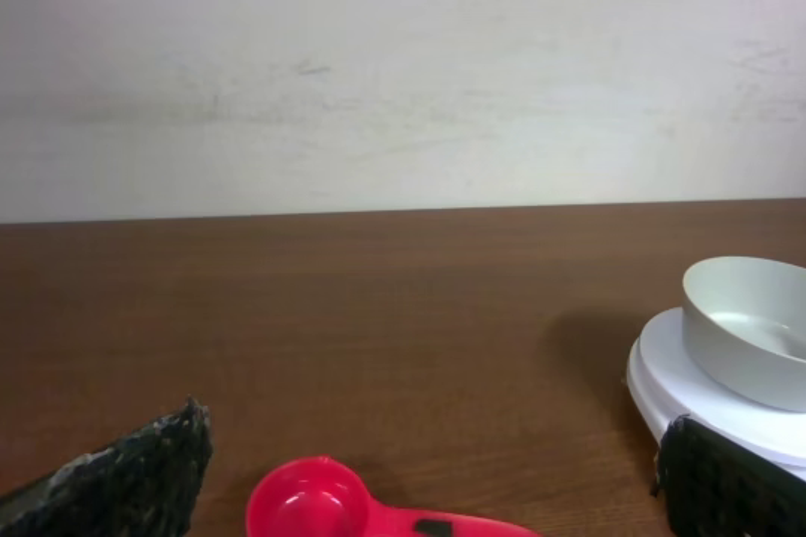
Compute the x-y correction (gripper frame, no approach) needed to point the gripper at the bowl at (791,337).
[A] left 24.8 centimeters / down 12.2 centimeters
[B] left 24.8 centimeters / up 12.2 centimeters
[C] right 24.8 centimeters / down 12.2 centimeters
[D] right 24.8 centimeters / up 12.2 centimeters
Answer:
C
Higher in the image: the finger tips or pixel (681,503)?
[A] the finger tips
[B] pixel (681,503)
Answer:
A
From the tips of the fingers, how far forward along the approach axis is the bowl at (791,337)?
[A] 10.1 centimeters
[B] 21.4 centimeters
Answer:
B
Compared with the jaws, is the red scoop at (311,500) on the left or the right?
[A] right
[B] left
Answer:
B
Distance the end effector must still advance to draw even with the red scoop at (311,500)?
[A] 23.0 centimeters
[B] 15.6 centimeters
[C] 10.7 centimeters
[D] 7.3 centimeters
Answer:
C
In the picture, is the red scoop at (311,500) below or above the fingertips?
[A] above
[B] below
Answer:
B
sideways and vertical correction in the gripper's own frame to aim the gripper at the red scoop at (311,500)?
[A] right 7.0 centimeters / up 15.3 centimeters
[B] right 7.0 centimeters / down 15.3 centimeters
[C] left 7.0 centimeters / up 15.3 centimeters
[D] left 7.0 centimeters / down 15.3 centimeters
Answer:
D
